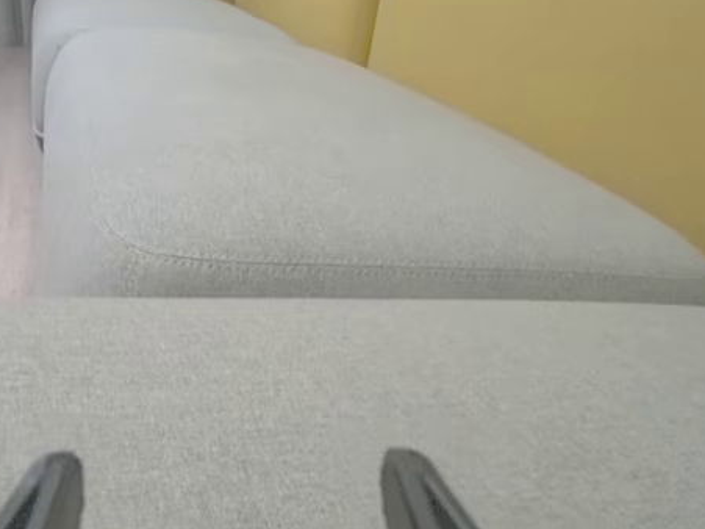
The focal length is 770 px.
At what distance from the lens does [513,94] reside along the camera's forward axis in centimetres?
114.3

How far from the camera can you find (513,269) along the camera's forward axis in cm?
61.4

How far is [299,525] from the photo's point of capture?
0.201 meters

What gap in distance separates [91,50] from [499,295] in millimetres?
857

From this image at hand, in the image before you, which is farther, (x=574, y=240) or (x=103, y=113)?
(x=103, y=113)

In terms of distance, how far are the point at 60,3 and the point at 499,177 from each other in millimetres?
1540

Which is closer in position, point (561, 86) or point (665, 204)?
point (665, 204)

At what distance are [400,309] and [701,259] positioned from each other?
0.440 meters

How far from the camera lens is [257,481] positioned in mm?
217

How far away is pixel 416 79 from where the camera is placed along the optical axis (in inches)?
56.36

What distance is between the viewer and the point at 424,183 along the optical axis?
0.682 meters

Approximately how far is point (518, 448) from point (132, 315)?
171 mm

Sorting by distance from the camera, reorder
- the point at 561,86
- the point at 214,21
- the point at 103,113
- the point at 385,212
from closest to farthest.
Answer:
the point at 385,212
the point at 103,113
the point at 561,86
the point at 214,21

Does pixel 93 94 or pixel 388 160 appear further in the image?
pixel 93 94

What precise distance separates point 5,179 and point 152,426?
162.4cm

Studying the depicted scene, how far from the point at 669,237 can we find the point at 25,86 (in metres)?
2.341

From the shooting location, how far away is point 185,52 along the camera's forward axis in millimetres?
1142

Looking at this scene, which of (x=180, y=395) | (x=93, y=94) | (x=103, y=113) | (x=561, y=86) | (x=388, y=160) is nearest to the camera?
(x=180, y=395)

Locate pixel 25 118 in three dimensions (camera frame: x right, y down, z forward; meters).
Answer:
(-0.939, -0.428, 2.204)

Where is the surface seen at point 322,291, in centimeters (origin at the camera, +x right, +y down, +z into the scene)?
(-2.1, 2.0, 55.7)

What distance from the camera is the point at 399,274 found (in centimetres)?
57.9

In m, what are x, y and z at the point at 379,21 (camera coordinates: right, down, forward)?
(0.044, -0.462, 1.621)

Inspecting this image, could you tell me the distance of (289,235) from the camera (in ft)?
1.851
